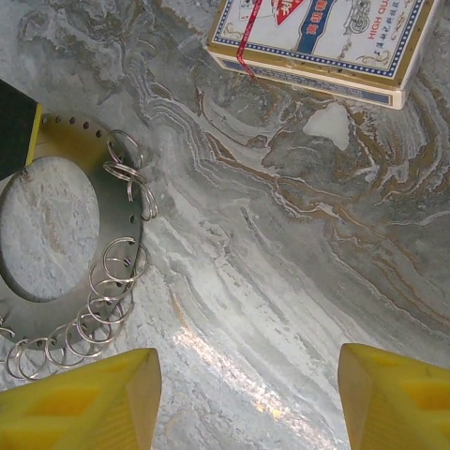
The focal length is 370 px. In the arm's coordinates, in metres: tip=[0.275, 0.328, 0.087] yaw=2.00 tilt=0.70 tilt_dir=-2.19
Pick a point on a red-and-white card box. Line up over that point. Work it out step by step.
Red-and-white card box: at (320, 38)
Going straight down, the gripper lands at: (310, 330)
Gap right in the image ≈ 0.014 m
Gap up in the image ≈ 0.115 m
Image right, in the arm's axes = (cos(yaw), sin(yaw)) = (cos(2.00), sin(2.00)) = (-0.416, 0.909)
Image up, in the arm's axes = (-sin(yaw), cos(yaw)) = (-0.909, -0.416)
Move = gap right · image right + gap up · image up = 0.014 · (-0.416, 0.909) + 0.115 · (-0.909, -0.416) = (-0.110, -0.035) m
Target = tip + move = (0.275, 0.328) + (-0.110, -0.035) = (0.165, 0.293) m
Distance to move = √((-0.110)² + (-0.035)²) = 0.115 m
Lined up to begin with (within 0.02 m)? 0.115 ≥ 0.02, so no
